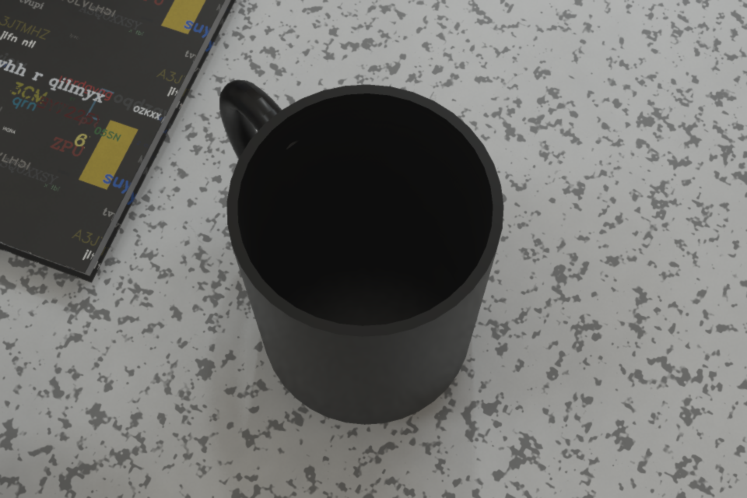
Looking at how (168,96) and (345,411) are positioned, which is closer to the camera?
(345,411)

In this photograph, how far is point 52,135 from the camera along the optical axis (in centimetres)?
40.3

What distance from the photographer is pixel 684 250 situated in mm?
397

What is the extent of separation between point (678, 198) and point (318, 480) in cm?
17.3

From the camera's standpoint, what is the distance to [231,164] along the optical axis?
410 mm

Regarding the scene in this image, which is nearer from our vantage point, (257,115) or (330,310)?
(257,115)

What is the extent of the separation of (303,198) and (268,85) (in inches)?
3.44

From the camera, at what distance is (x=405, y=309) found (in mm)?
383

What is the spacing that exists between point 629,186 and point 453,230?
89 millimetres

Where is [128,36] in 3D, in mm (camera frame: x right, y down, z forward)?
(-98, -85, 420)

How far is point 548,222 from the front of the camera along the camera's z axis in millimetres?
401

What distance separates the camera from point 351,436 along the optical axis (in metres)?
0.370

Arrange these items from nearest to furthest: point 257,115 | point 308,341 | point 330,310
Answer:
1. point 308,341
2. point 257,115
3. point 330,310

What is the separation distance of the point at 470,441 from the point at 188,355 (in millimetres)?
106

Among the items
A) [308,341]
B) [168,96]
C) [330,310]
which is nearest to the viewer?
[308,341]

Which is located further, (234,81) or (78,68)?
(78,68)

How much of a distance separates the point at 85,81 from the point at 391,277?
0.470ft

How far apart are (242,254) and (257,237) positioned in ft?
0.159

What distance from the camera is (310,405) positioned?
0.367m

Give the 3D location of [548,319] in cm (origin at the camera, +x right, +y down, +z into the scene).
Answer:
(6.4, 2.6, 38.6)

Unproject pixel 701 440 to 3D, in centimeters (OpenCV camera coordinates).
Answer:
(11.5, 6.7, 36.9)

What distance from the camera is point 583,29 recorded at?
1.425ft

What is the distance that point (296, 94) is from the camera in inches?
16.62
